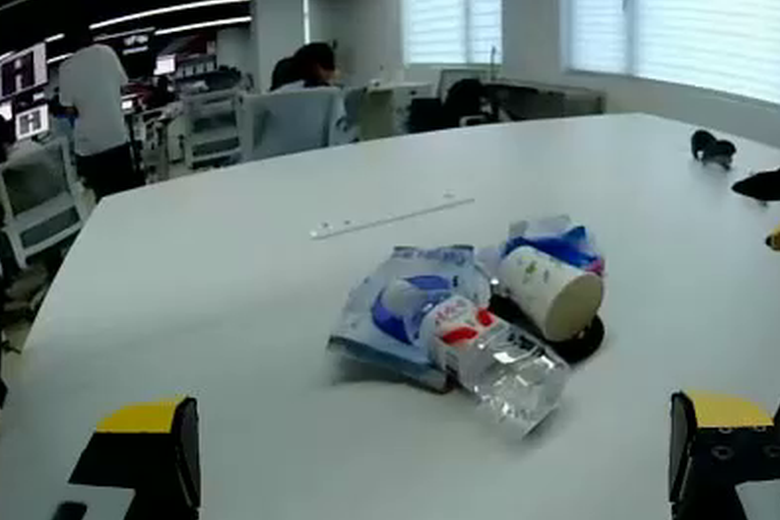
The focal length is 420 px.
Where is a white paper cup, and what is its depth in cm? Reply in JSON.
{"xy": [562, 296], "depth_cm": 32.4}
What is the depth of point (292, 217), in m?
0.681
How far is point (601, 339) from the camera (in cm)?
35.4
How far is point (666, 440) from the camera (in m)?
0.242
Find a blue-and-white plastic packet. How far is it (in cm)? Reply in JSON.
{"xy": [387, 306], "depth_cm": 38.7}
